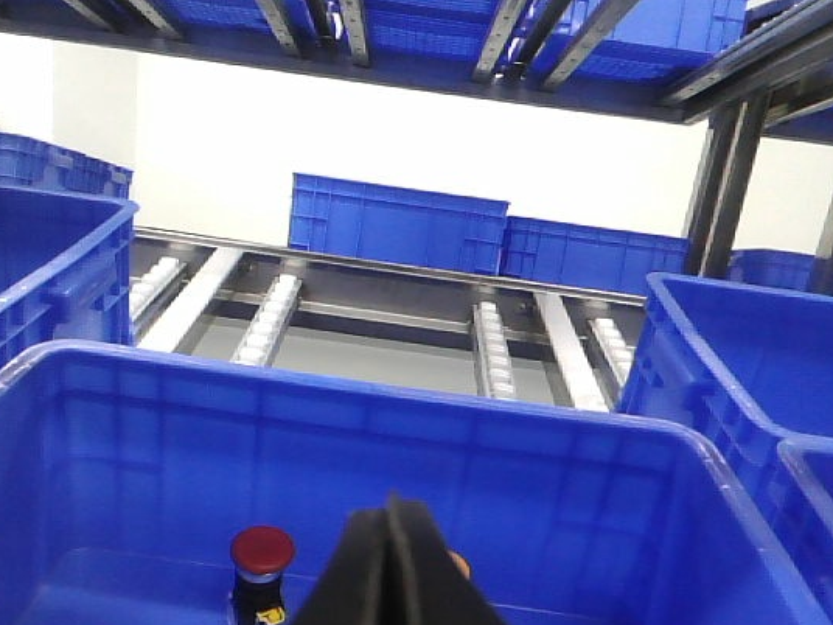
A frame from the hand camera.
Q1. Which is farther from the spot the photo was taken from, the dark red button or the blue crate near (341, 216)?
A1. The blue crate.

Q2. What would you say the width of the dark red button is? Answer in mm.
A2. 37 millimeters.

